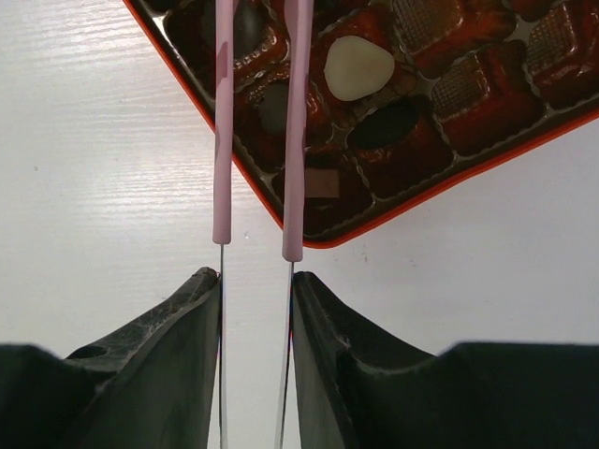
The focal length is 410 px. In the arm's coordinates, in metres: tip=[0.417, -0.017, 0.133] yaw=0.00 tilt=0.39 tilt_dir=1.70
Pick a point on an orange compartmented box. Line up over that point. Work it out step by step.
Orange compartmented box: pixel (512, 69)
Where the gripper would land: (264, 201)
Error right in the picture ≈ 0.120 m
Error up in the picture ≈ 0.062 m
Picture right, in the arm's axes = (cos(yaw), sin(yaw)) = (cos(0.00), sin(0.00)) = (1.000, 0.000)
Picture up, in the arm's axes = (-sin(yaw), cos(yaw)) = (0.000, 1.000)
Move = error right × picture right + error up × picture up = 0.120 × (1.000, 0.000) + 0.062 × (0.000, 1.000) = (0.120, 0.062) m
Goal = tip + move = (0.417, -0.017) + (0.120, 0.062) = (0.537, 0.045) m
Length of the move = √(0.120² + 0.062²) = 0.135 m
Lined up before moving (within 0.02 m)? 0.135 ≥ 0.02, so no
